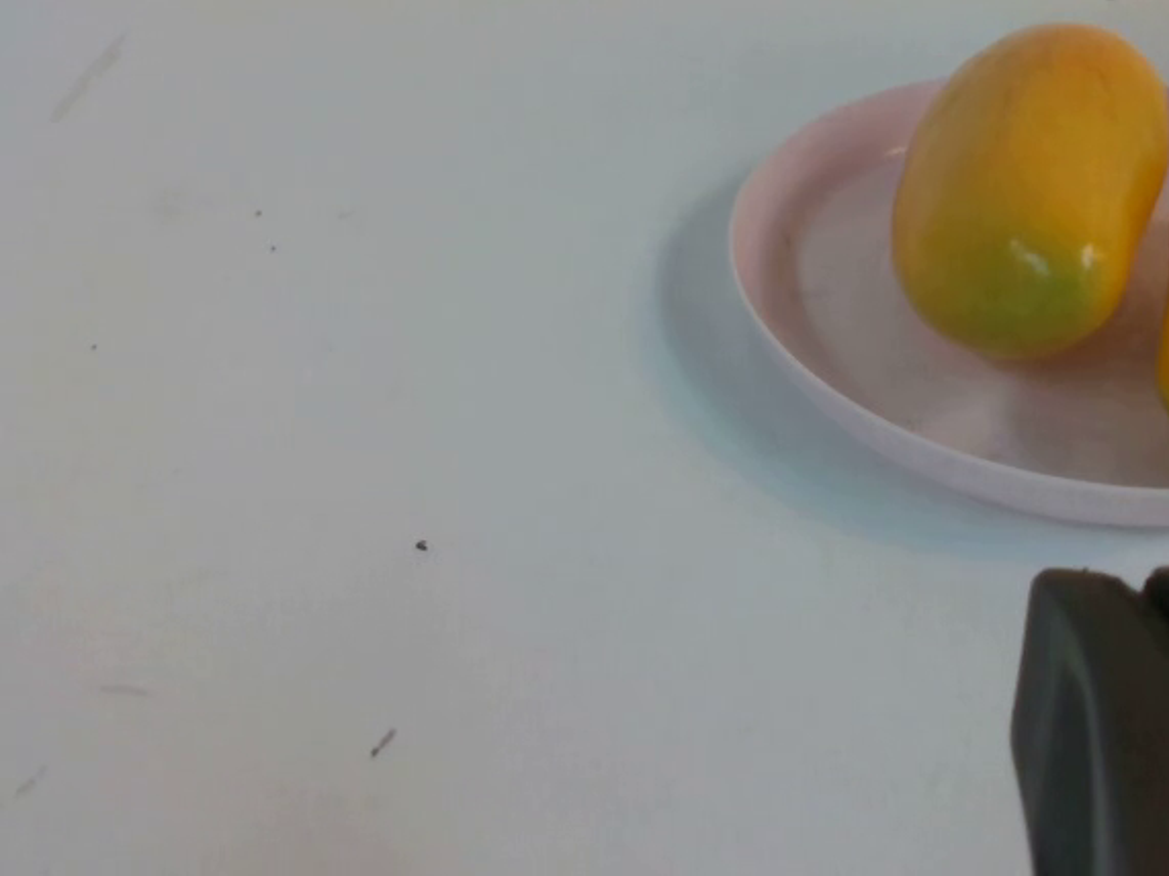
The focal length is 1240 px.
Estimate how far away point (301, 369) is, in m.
0.34
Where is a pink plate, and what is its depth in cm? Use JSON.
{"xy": [1067, 436], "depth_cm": 30.6}
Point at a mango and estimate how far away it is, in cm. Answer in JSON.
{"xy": [1038, 148], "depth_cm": 28.9}
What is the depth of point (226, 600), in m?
0.28
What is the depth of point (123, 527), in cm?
29.3
